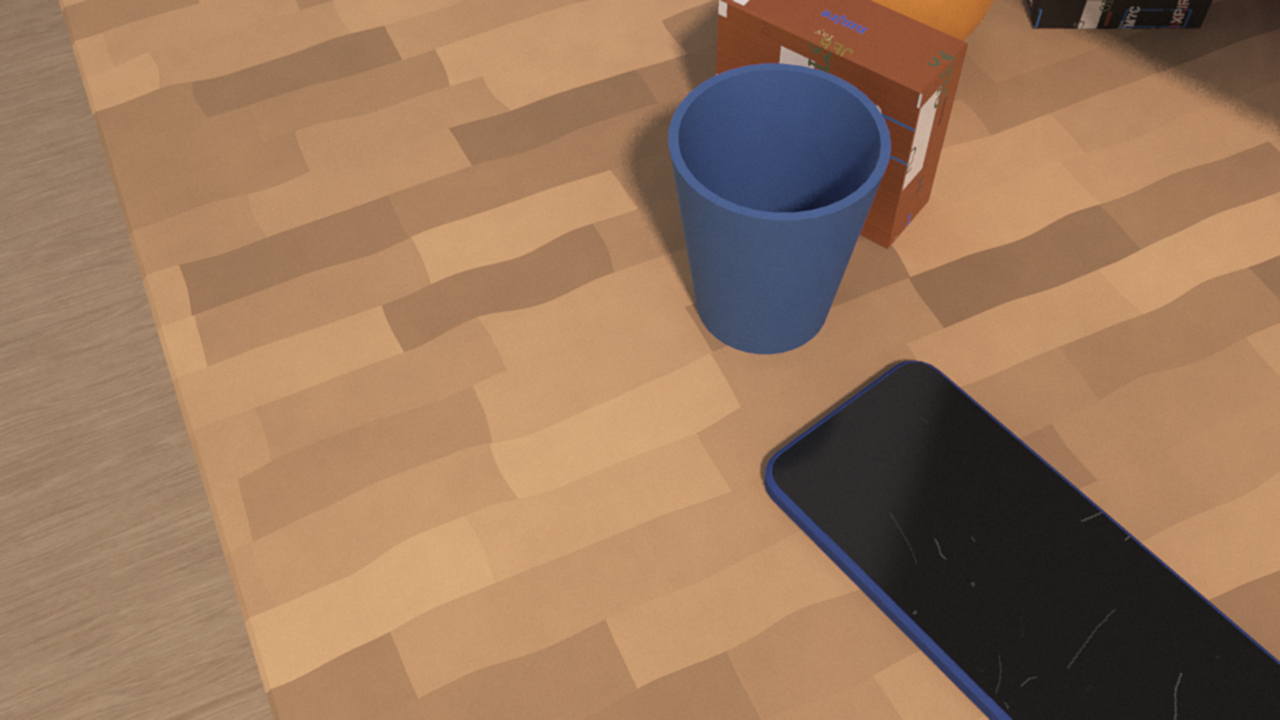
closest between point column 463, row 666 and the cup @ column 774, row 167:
point column 463, row 666
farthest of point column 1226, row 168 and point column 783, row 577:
point column 1226, row 168
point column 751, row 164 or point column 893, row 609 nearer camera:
point column 893, row 609
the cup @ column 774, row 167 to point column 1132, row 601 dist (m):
0.178
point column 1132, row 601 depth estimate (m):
0.363
